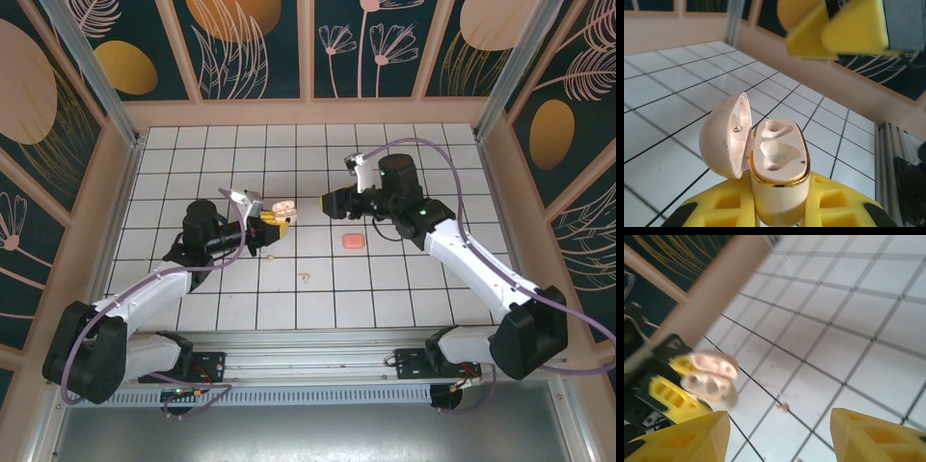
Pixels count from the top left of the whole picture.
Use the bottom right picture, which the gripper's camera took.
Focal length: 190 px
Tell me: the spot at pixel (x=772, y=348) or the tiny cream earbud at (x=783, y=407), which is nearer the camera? The tiny cream earbud at (x=783, y=407) is closer.
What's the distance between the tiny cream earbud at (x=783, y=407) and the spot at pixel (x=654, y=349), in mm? 250 millimetres or so.
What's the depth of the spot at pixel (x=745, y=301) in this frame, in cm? Approximately 63.0 centimetres.
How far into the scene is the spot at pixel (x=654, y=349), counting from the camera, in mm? It's 213 millimetres away.
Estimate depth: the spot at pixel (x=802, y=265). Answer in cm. 56.3 centimetres.
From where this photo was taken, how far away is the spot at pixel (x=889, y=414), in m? 0.277 metres, roughly.
